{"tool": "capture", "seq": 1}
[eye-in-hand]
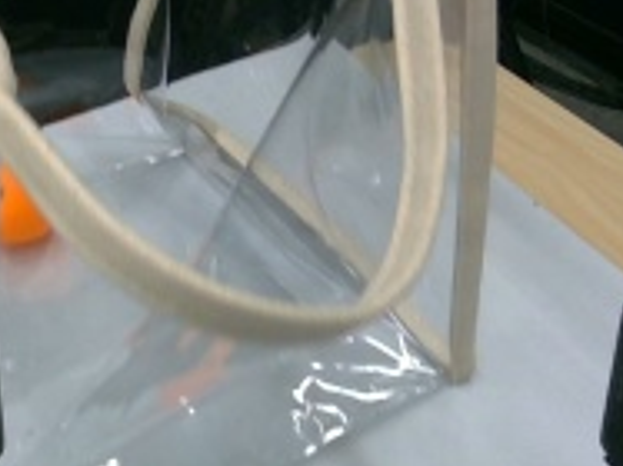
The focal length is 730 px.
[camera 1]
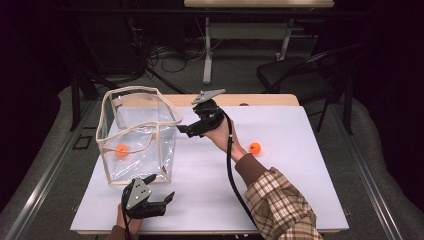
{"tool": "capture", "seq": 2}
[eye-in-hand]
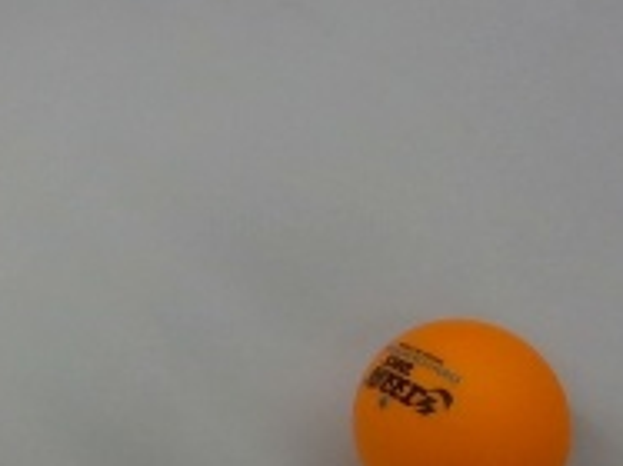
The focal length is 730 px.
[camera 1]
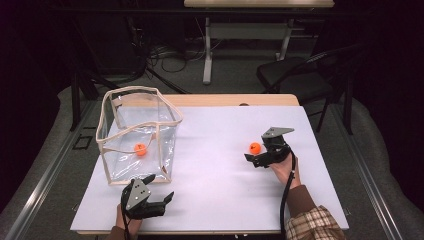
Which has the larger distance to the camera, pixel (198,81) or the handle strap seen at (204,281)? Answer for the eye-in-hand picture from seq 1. pixel (198,81)
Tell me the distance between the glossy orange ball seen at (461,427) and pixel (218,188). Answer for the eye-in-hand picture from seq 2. roughly 10.3 cm
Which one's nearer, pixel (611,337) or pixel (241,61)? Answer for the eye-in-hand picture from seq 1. pixel (611,337)
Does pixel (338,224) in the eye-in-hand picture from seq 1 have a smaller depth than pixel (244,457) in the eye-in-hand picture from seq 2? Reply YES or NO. NO
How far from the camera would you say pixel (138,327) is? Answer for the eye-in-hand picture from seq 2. roughly 17.0 cm
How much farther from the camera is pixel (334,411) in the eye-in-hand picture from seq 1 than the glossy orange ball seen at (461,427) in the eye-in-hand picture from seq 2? 17.6 cm
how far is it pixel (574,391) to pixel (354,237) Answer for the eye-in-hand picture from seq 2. roughly 6.3 cm
